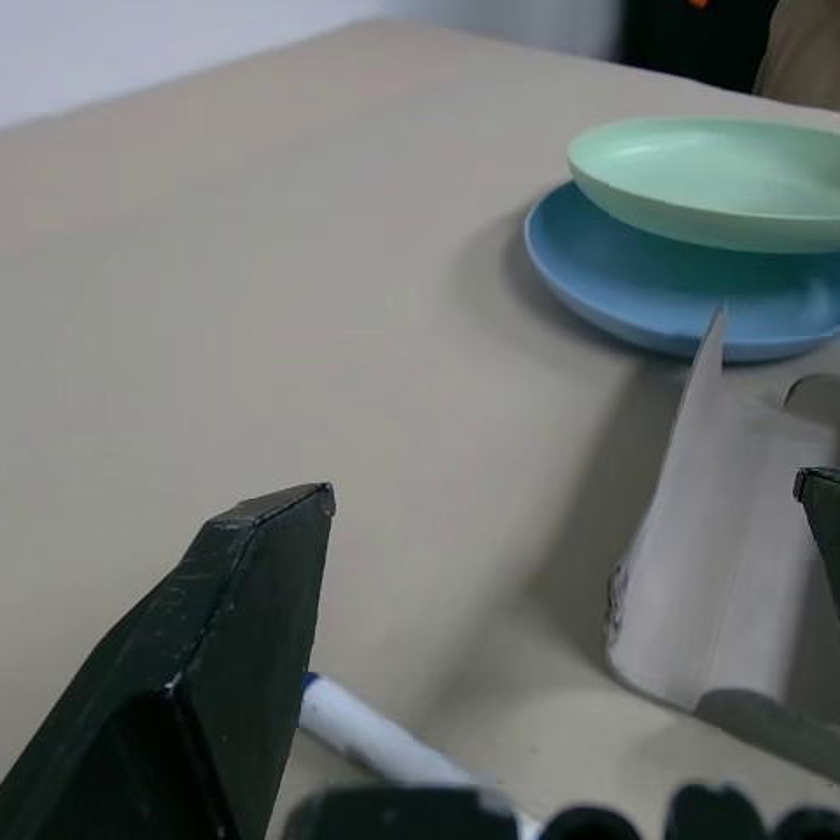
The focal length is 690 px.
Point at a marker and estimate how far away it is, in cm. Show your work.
Location: (375, 744)
Edges: (371, 769), (400, 726)
Span in pixels = sqrt((400 - 371)^2 + (769 - 726)^2) = 52 px
True span ≈ 1.3 cm
Depth = focal length * true span / span in pixels = 690 * 1.3 / 52 = 17.2 cm
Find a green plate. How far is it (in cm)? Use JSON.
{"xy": [725, 177], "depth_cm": 43.2}
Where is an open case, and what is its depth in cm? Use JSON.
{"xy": [725, 527], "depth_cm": 24.5}
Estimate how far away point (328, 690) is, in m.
0.18
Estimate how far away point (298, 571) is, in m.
0.09
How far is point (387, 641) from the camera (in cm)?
20.9
